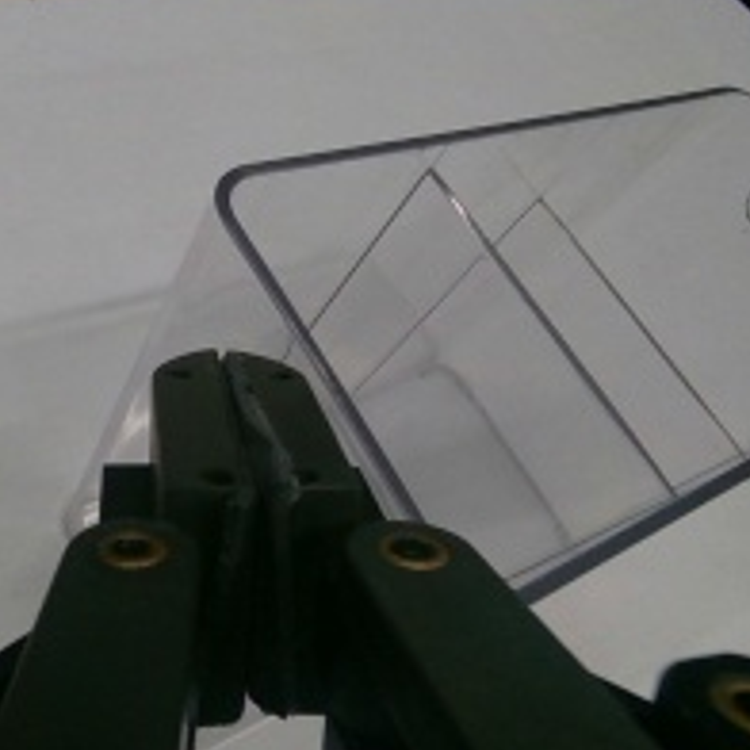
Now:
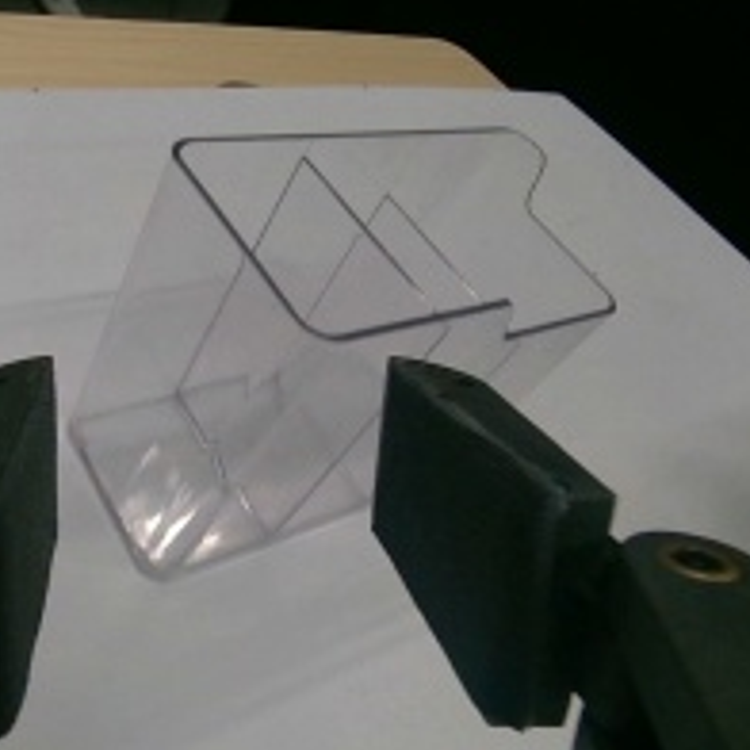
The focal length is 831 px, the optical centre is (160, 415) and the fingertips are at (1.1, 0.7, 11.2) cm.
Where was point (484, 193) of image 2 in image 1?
[679, 180]
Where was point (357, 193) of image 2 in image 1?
[496, 204]
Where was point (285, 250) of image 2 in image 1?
[365, 303]
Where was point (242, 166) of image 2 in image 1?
[332, 193]
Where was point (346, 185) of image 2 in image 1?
[481, 197]
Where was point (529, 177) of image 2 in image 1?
out of view
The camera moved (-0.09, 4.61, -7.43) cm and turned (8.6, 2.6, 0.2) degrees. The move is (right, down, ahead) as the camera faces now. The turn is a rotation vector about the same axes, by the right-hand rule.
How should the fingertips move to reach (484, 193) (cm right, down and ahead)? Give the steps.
Same point in image 1: (679, 180)
Lens distortion: small
Without the rotation = (679, 180) rotated by (-8.6, -2.6, -0.2) degrees = (613, 313)
Parallax in x = 613 - 484 = 129 px
Pixels from centre = 613 - 160 = 453 px
Depth = (focal length × move right - pixels from centre × move ahead) / parallax = (831 × (-0.09) - 453 × (-7.43)) / 129 = (-74.79 - (-3365.79)) / 129 = 3291 / 129 = 25.5 cm
Right of the camera = (x - centre x) × depth / focal length = (484 - 160) × 25.5 / 831 = 9.9 cm
Down from the camera = (y - centre y) × depth / focal length = (193 - 415) × 25.5 / 831 = -6.8 cm
Offset = (right, down, depth) - fingertips = (9.9, -6.8, 25.5) - (1.1, 0.7, 11.2) = (8.8, -7.5, 14.3) cm
Would the fingertips close on that exact spot? no
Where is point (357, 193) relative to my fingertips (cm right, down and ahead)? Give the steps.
Same point in image 1: (496, 204)
Lens distortion: small
Without the rotation = (496, 204) rotated by (-8.6, -2.6, -0.2) degrees = (444, 334)
Parallax in y = 334 - 193 = 141 px
Pixels from centre = 334 - 415 = -81 px
Depth = (focal length × move down - pixels from centre × move ahead) / parallax = (831 × 4.61 - (-81) × (-7.43)) / 141 = (3830.91 - 601.83) / 141 = 3229.08 / 141 = 22.9 cm
Right of the camera = (x - centre x) × depth / focal length = (357 - 160) × 22.9 / 831 = 5.4 cm
Down from the camera = (y - centre y) × depth / focal length = (193 - 415) × 22.9 / 831 = -6.1 cm
Offset = (right, down, depth) - fingertips = (5.4, -6.1, 22.9) - (1.1, 0.7, 11.2) = (4.3, -6.8, 11.7) cm
Would the fingertips close on that exact spot? no
